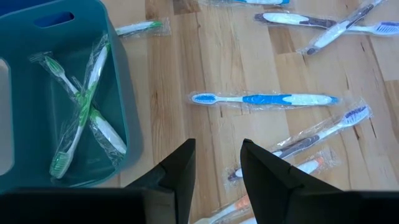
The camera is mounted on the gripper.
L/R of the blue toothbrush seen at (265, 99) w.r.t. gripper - Right
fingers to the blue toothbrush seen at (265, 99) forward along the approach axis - 0.153 meters
